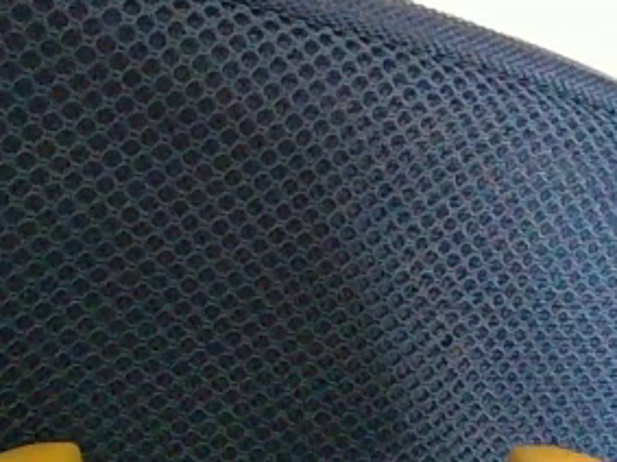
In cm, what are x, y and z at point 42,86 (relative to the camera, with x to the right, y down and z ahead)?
(-2.7, -1.5, 8.6)

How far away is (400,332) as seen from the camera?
0.109 meters

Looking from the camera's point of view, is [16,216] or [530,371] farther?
[530,371]

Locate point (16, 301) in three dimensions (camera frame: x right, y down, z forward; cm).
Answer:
(-3.0, 0.7, 8.8)

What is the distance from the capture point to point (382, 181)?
105mm

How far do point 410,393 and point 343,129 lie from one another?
3.5 centimetres

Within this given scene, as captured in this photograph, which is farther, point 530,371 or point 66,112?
point 530,371

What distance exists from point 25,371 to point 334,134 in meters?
0.043

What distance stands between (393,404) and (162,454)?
30 mm

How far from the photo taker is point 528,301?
0.117 m

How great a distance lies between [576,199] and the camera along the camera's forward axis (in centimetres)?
11.7

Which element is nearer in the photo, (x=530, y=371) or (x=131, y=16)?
(x=131, y=16)

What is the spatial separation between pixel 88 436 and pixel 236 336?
0.019 m

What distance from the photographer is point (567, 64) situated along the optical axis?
0.115 meters

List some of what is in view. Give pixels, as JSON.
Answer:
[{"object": "mesh back panel", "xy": [245, 232]}]

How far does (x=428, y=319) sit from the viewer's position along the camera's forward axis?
0.363ft

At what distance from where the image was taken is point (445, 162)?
0.354ft

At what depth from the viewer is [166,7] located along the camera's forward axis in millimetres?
90
